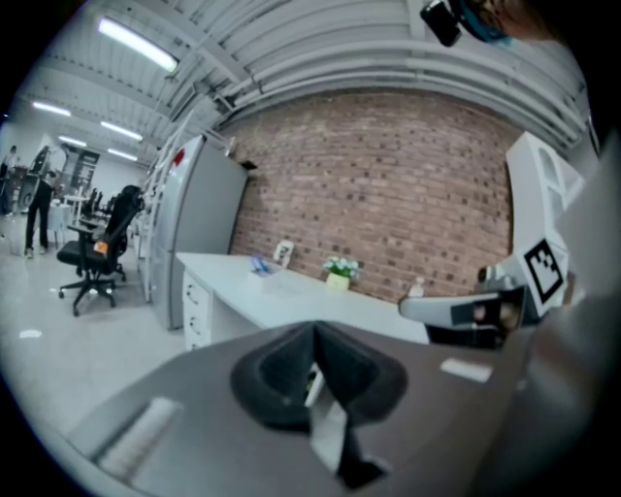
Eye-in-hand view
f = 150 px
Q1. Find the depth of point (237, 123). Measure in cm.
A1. About 153.7 centimeters.

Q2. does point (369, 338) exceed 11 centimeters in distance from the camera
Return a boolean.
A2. false

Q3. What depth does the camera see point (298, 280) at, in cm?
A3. It's about 80.6 centimeters away.

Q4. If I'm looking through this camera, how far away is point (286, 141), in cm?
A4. Its depth is about 114.0 centimeters.

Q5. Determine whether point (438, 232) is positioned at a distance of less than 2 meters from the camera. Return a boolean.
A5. true

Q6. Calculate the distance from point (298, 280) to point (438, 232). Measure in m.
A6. That's roughly 0.847 meters.

